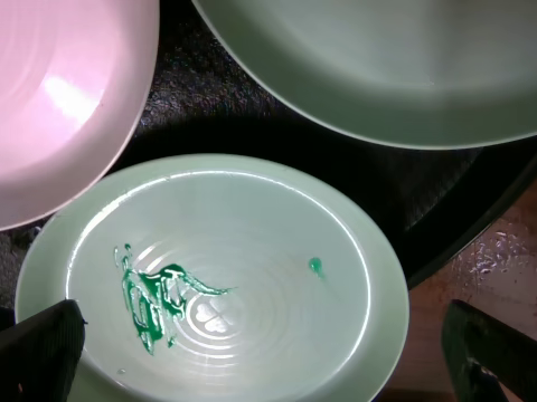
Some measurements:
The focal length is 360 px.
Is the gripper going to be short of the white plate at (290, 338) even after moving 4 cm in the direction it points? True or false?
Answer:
True.
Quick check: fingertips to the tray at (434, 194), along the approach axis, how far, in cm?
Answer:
Around 9.6 cm to go.
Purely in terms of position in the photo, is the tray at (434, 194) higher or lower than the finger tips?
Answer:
The tray at (434, 194) is higher in the photo.
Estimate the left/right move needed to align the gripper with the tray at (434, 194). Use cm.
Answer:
9.0 cm right to line up with the tray at (434, 194).
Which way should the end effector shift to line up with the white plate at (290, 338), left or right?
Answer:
Confirmed: right.
